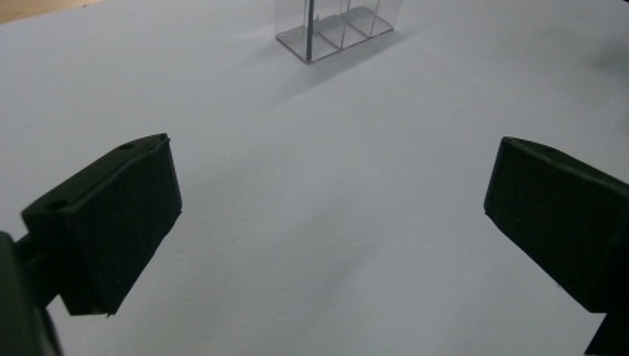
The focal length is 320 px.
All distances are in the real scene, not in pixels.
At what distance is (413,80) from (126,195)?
29.3 cm

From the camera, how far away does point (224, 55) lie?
1.012 feet

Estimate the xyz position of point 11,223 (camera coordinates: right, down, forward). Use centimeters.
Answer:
(-18.5, 2.7, 19.5)

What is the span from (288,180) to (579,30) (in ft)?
1.40

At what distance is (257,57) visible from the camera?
1.023 feet

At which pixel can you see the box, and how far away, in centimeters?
(334, 34), 30.3 centimeters

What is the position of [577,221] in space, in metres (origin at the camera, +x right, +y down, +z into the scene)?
(0.055, 0.009, 0.066)

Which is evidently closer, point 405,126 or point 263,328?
point 263,328

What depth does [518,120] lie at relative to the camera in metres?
0.29

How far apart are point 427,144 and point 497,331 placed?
0.14 metres

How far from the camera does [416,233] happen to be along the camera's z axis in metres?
0.21

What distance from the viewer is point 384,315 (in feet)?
0.60

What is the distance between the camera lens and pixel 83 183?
63 millimetres

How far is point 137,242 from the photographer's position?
0.236 feet

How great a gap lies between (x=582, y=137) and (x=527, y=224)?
281 mm

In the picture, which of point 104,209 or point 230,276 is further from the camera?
point 230,276

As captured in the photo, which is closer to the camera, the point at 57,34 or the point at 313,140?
the point at 313,140

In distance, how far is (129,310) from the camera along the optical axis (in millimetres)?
172
